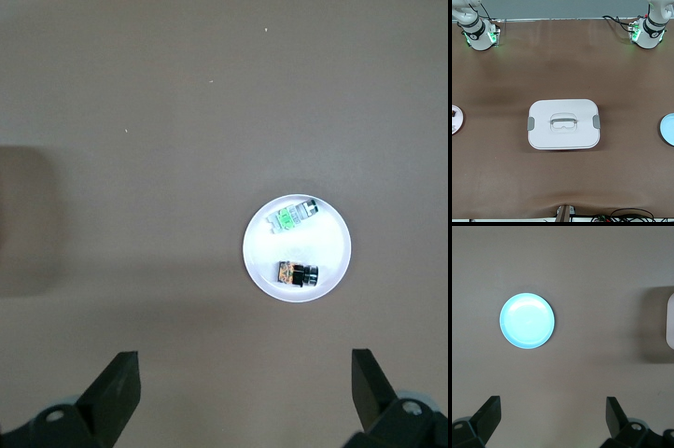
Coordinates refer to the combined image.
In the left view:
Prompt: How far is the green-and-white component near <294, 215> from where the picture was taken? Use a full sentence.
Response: The z-distance from the camera to the green-and-white component near <294, 215> is 59.8 cm.

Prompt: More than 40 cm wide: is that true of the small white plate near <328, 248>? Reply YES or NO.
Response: NO

